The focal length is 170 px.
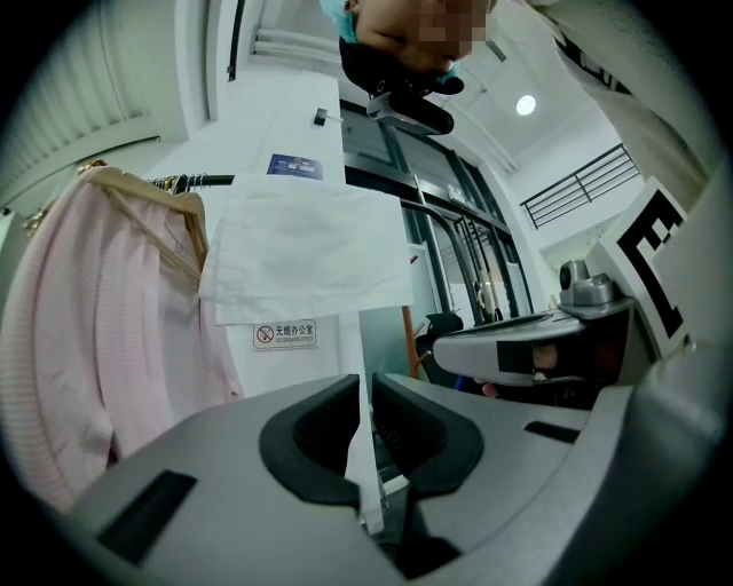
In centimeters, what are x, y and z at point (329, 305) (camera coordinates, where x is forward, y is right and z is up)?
(28.9, -5.8, -2.6)

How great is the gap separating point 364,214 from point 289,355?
1.892 feet

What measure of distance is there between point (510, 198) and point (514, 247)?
50.02 inches

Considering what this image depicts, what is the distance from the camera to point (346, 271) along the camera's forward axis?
0.32 metres

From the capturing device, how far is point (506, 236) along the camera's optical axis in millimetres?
2784

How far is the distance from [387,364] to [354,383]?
1.17 m

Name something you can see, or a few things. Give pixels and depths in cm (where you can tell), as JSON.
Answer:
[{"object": "white cloth", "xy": [304, 253], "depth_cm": 29.9}, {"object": "black rail", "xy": [204, 180]}, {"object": "pink sweater", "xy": [93, 345]}]

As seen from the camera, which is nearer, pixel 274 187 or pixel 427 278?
pixel 274 187

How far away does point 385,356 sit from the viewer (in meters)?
1.16

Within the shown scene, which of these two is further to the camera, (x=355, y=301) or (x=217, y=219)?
(x=217, y=219)

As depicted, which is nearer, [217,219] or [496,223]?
[217,219]

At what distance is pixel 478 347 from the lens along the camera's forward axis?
0.303ft

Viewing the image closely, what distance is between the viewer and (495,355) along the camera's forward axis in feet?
0.27

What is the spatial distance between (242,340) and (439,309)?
57.07 inches

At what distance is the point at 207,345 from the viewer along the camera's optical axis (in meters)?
0.30

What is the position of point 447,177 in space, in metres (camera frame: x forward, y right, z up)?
(2.693, 1.538, 2.056)

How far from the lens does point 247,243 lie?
262 millimetres

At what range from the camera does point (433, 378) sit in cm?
94.5
